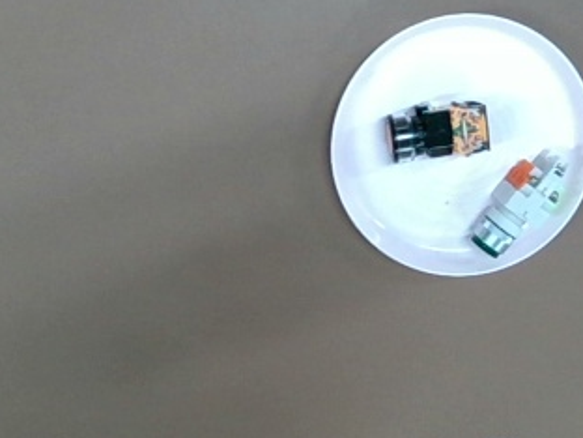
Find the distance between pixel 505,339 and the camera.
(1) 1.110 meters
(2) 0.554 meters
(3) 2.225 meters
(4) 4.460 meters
(2)
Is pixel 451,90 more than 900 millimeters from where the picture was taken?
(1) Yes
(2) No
(2)
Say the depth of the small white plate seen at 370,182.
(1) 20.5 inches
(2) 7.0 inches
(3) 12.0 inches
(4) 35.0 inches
(1)
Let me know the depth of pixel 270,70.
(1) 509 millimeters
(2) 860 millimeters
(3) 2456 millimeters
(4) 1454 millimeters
(1)
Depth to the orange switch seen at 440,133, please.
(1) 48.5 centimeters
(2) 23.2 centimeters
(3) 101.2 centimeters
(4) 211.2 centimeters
(1)
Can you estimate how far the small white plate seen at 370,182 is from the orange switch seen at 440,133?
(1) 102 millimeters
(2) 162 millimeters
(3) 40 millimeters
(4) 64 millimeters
(4)
